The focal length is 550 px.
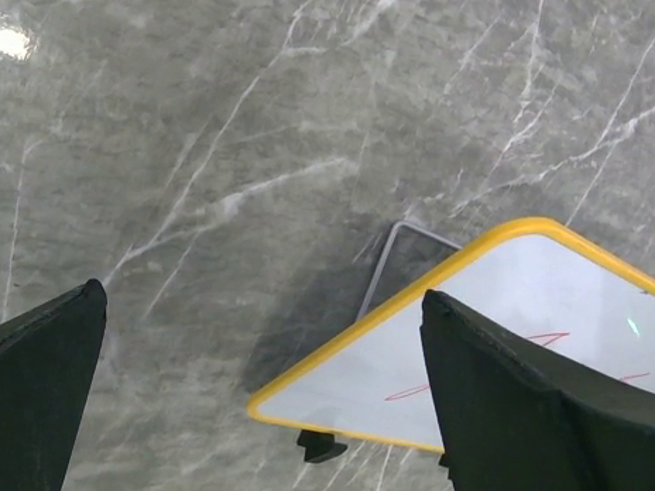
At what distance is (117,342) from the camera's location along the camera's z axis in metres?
0.303

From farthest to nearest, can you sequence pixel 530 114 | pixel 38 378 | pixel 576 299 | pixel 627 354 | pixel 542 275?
pixel 530 114, pixel 627 354, pixel 576 299, pixel 542 275, pixel 38 378

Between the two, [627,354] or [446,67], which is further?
[446,67]

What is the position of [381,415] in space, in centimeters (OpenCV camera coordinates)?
(3.4, 10.9, 35.9)

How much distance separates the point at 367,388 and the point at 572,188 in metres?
0.275

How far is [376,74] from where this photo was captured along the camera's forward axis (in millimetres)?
352

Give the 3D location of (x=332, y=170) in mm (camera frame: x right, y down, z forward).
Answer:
(3, -48, 351)

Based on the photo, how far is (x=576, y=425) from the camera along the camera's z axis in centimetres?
7.5

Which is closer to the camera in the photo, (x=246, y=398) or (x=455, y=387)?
(x=455, y=387)

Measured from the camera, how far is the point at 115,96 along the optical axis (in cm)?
27.3

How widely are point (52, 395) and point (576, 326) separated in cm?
26.0

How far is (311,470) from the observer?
40.0 cm

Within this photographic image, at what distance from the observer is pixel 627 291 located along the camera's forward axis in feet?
0.888

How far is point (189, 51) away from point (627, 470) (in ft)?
0.915

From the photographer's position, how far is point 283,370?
0.366m

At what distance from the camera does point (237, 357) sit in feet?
1.136

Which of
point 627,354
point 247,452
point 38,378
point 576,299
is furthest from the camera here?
point 247,452

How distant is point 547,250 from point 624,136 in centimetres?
33.3

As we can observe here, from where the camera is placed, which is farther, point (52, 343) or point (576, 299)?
point (576, 299)

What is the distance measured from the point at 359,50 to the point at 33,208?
210mm

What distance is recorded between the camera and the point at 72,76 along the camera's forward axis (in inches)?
10.24

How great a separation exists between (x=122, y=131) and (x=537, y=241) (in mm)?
205

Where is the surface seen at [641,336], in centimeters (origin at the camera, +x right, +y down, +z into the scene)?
(17.1, 5.0, 31.4)
